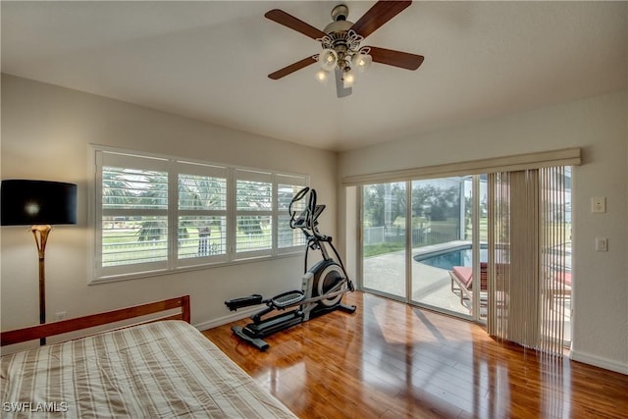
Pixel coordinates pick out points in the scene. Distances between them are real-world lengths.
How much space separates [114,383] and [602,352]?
3826 millimetres

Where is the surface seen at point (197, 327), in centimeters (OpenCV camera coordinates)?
(-137, 139, 314)

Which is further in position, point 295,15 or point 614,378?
point 614,378

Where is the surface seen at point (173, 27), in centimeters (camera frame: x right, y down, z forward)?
(-87, -112, 165)

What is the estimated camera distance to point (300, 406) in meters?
1.93

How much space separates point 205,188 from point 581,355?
4.25 m

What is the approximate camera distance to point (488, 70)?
210cm

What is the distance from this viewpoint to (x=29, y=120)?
2240 mm

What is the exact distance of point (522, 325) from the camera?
9.35ft

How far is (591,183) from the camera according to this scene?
2.51 m

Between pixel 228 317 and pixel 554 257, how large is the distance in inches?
146

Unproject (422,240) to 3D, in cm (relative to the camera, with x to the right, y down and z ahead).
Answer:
(161, 47, 396)

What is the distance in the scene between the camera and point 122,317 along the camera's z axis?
1.92 meters

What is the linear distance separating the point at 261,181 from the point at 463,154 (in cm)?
266

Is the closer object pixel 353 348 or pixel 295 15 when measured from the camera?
pixel 295 15

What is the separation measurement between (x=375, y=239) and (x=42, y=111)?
4.34 m

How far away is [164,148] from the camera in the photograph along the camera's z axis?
2947 millimetres

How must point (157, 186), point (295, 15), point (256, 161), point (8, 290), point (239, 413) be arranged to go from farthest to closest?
point (256, 161), point (157, 186), point (8, 290), point (295, 15), point (239, 413)

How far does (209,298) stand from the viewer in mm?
3264

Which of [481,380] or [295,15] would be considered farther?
[481,380]

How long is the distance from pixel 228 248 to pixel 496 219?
3224 millimetres

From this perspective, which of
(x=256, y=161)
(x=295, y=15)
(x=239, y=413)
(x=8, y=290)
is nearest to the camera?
(x=239, y=413)

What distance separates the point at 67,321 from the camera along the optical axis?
1.76 m
